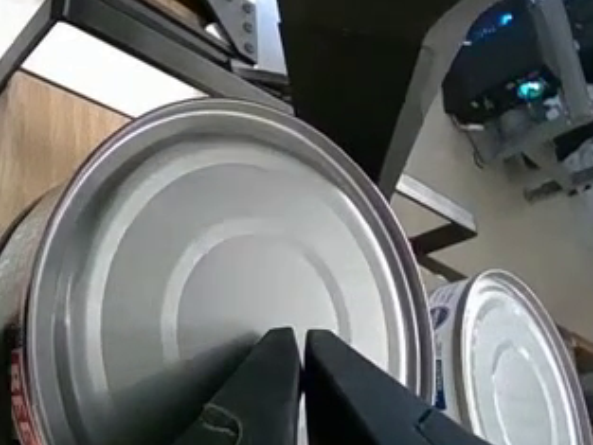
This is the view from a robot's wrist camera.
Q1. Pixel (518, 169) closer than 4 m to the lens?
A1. yes

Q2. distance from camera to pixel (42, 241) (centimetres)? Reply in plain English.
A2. In camera coordinates, pixel (42, 241) has a depth of 8.1 cm.

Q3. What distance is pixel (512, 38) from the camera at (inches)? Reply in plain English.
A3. The z-distance from the camera to pixel (512, 38) is 118.5 in.

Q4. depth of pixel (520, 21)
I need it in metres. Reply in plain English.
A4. The z-distance from the camera to pixel (520, 21) is 2.998 m.

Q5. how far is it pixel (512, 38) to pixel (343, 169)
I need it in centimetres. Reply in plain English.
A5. The distance from pixel (512, 38) to pixel (343, 169) is 316.9 cm.

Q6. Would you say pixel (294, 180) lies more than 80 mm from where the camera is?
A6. yes

